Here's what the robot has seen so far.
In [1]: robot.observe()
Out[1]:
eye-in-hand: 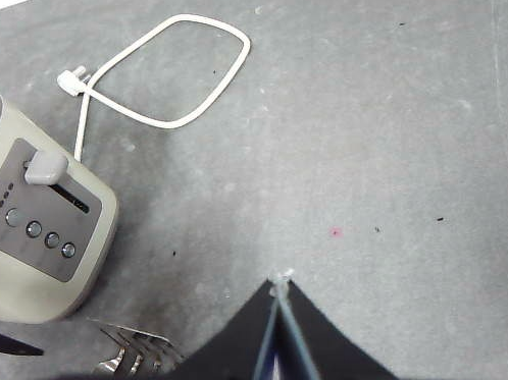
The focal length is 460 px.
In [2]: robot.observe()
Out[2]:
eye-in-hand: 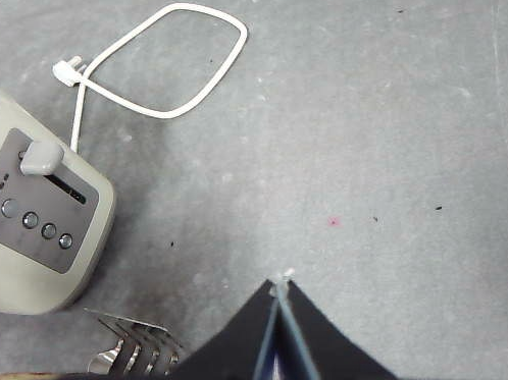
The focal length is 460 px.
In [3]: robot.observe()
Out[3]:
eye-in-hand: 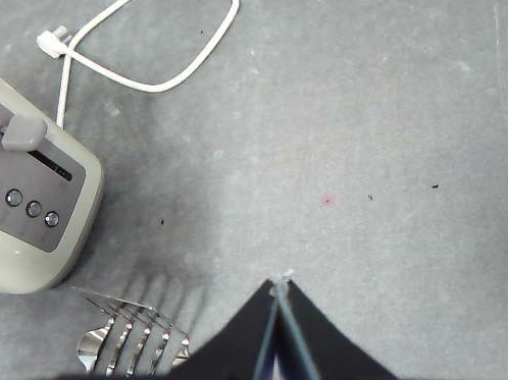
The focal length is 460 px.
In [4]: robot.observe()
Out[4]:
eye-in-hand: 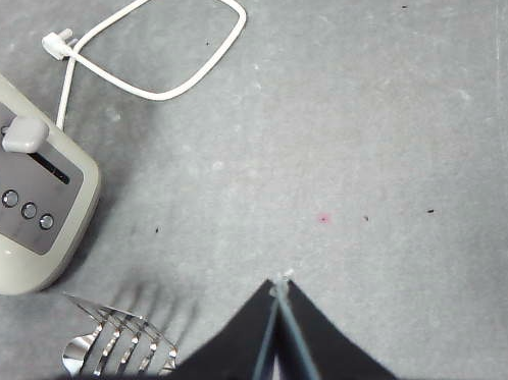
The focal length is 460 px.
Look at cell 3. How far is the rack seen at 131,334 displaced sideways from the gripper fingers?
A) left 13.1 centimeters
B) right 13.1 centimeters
A

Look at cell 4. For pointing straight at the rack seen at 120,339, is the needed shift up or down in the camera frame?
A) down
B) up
A

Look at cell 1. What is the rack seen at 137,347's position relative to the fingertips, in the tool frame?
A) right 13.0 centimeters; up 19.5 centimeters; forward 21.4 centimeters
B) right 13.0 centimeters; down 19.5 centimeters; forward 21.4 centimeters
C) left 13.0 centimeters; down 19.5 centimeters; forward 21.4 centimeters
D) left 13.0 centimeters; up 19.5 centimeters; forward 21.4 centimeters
C

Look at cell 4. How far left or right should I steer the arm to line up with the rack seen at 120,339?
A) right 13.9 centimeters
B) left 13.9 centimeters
B

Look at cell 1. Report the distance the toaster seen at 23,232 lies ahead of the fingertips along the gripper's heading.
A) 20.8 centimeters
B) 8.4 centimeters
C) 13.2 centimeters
A

